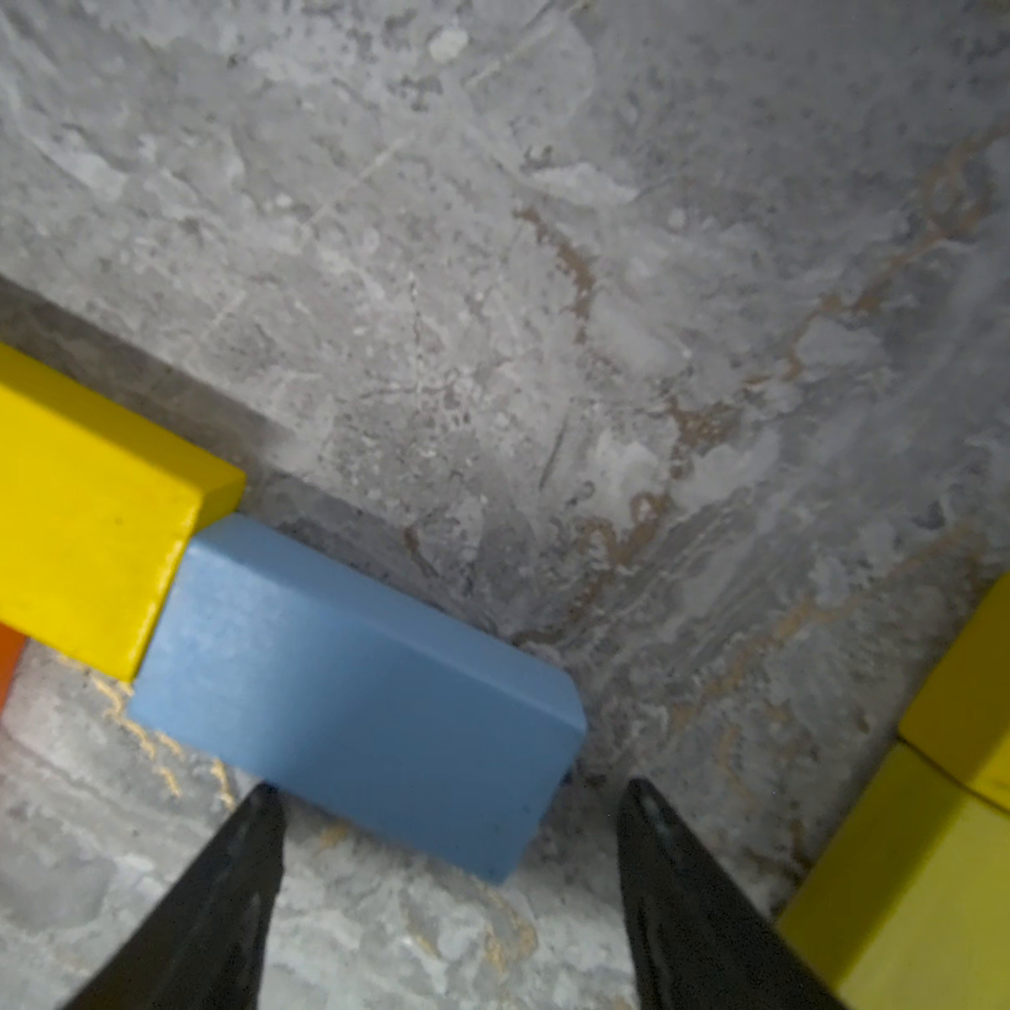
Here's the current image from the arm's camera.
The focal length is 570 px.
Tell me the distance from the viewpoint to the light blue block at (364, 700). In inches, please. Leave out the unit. 3.1
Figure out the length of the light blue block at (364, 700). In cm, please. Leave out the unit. 6.0
